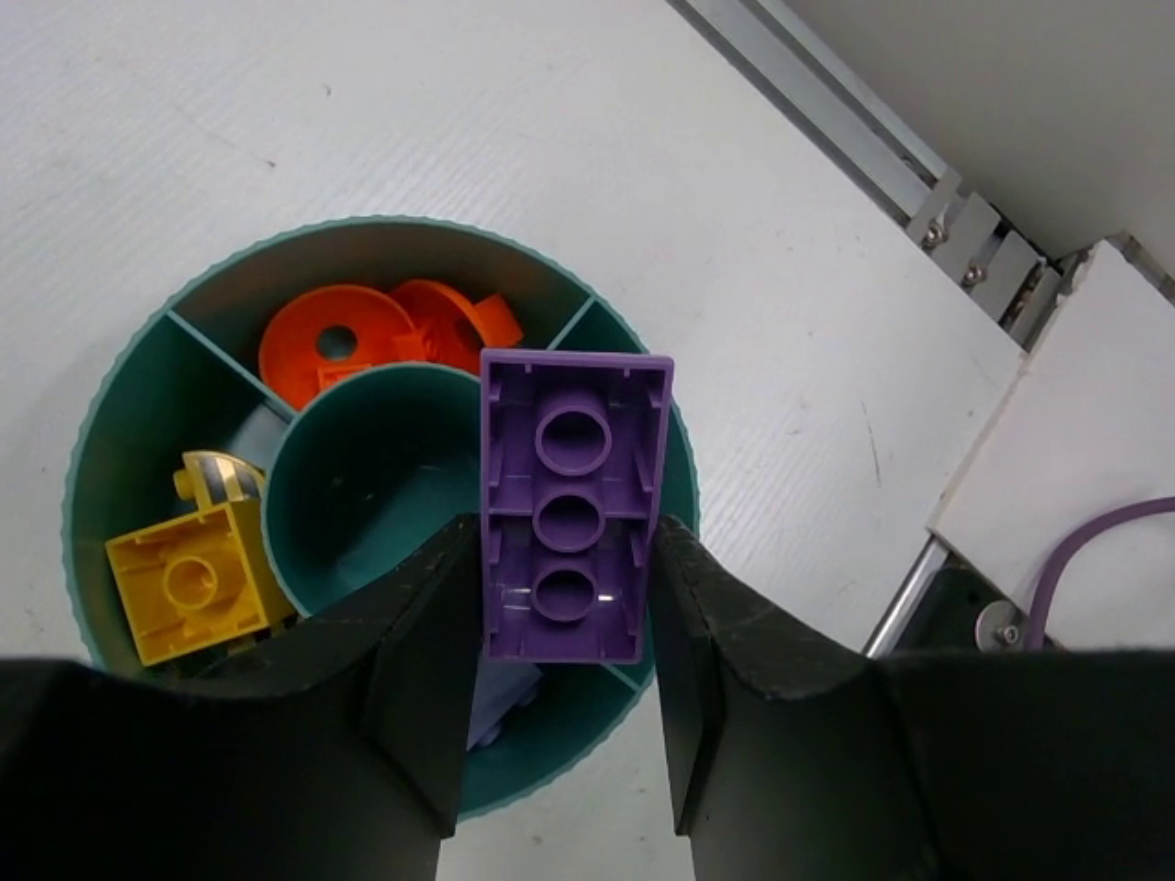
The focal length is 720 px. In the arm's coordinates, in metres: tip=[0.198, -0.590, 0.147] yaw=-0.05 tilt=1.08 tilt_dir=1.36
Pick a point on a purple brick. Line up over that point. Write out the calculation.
Purple brick: at (573, 421)
Going straight down, the gripper lands at: (564, 529)
Gap right in the picture ≈ -0.002 m
Gap up in the picture ≈ 0.020 m
Picture right, in the arm's axes = (cos(yaw), sin(yaw)) = (cos(-0.05), sin(-0.05)) = (0.999, -0.050)
Picture up, in the arm's axes = (-sin(yaw), cos(yaw)) = (0.050, 0.999)
Move = gap right * picture right + gap up * picture up = -0.002 * (0.999, -0.050) + 0.020 * (0.050, 0.999) = (-0.001, 0.020) m
New position = tip + move = (0.198, -0.590) + (-0.001, 0.020) = (0.197, -0.570) m
Distance to move = sqrt((-0.001)^2 + 0.020^2) = 0.02002 m
Already lined up (within 0.02 m)? 0.02002 >= 0.02, so no
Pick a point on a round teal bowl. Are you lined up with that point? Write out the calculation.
Round teal bowl: at (186, 390)
Going straight down, the gripper lands at: (564, 529)
Gap right in the picture ≈ -0.089 m
Gap up in the picture ≈ 0.040 m
Picture right, in the arm's axes = (cos(yaw), sin(yaw)) = (cos(-0.05), sin(-0.05)) = (0.999, -0.050)
Picture up, in the arm's axes = (-sin(yaw), cos(yaw)) = (0.050, 0.999)
Move = gap right * picture right + gap up * picture up = -0.089 * (0.999, -0.050) + 0.040 * (0.050, 0.999) = (-0.087, 0.044) m
New position = tip + move = (0.198, -0.590) + (-0.087, 0.044) = (0.111, -0.546) m
Distance to move = sqrt((-0.087)^2 + 0.044^2) = 0.097 m
Lined up (within 0.02 m)? 0.097 >= 0.02, so no
